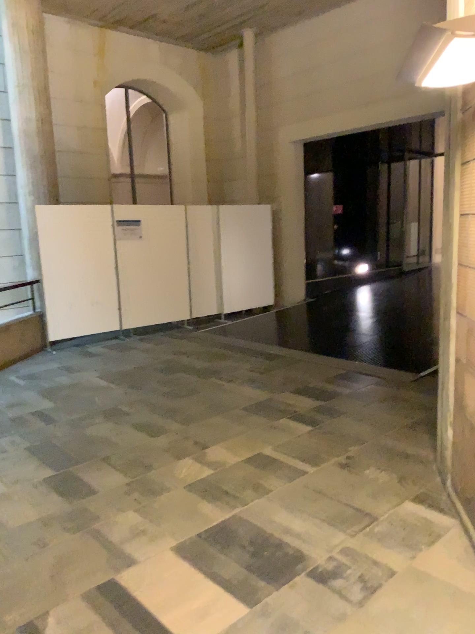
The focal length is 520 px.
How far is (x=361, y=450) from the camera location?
3.60 meters

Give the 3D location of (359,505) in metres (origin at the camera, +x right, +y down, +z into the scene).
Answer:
(0.67, 1.06, 2.93)

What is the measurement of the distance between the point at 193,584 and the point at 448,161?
255cm

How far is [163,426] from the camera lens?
4191mm

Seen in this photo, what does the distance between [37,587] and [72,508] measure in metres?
0.68

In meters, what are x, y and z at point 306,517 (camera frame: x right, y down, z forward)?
(0.37, 1.09, 2.82)

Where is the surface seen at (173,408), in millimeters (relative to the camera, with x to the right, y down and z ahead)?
(-569, 814, 4570)

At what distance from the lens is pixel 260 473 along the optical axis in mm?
3354

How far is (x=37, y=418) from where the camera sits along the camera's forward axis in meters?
4.42

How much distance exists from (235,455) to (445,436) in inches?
54.8

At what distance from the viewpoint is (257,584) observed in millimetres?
2311

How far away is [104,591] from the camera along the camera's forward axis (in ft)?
7.57

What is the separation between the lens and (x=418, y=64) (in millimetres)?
1843

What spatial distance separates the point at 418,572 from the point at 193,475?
4.88 feet

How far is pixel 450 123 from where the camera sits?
296 cm

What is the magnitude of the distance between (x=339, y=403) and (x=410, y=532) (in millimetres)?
1918

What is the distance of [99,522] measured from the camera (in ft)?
9.38
